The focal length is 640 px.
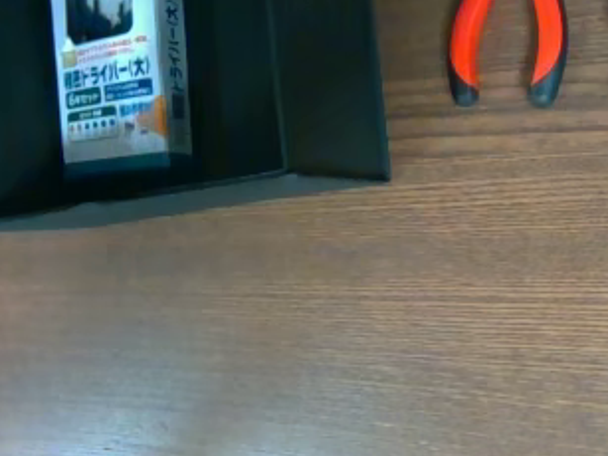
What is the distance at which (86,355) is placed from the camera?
42.5 cm

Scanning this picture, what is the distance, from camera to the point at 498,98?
28.2 cm

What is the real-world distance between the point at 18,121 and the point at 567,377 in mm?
313

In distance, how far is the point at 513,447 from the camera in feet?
0.92

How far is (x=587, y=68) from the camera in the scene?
0.26 metres

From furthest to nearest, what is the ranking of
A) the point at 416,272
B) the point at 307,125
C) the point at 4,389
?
the point at 4,389 → the point at 416,272 → the point at 307,125

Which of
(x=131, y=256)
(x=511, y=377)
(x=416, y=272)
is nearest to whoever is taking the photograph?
(x=511, y=377)

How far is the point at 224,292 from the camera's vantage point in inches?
14.43

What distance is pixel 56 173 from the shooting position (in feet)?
1.29

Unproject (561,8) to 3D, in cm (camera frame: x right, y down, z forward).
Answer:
(10.8, -9.2, 26.0)

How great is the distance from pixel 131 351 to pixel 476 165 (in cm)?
23.8

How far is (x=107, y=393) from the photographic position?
1.367ft

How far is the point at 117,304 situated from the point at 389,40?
8.91 inches

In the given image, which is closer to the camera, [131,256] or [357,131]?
[357,131]

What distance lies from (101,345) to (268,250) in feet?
0.45

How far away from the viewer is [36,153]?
0.39 m

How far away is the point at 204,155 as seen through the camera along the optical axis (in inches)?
14.54

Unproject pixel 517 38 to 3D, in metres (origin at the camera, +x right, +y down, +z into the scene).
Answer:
(0.095, -0.084, 0.276)

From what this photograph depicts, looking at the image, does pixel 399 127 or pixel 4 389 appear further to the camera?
pixel 4 389

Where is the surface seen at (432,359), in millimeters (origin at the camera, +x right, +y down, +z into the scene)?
(62, 63, 301)

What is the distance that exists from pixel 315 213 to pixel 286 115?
0.09m

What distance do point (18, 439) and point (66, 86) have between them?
0.24m

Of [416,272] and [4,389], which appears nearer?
[416,272]
